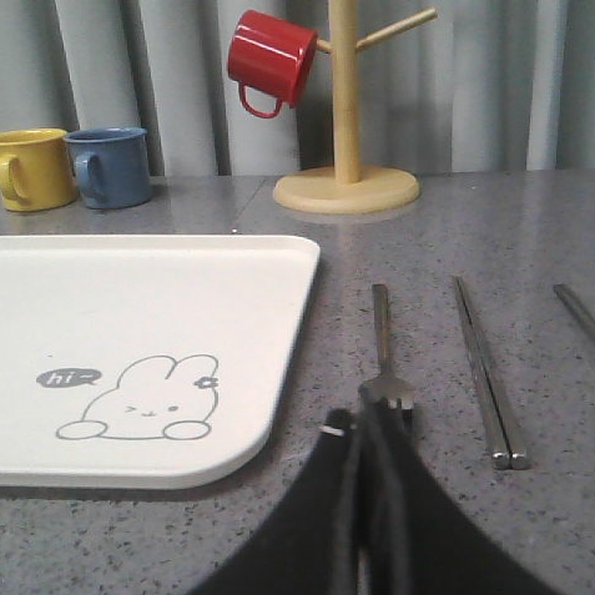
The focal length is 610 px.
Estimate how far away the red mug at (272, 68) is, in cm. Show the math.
Real size ≈ 7.5 cm
Endpoints: (228, 54), (306, 80)
Size in pixels = √((306 - 228)² + (80 - 54)²) = 82 px
Distance = focal length × real size / size in pixels = 610 × 7.5 / 82 = 55.8 cm
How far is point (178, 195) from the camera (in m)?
0.636
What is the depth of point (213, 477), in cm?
23.1
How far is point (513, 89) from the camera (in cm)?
67.3
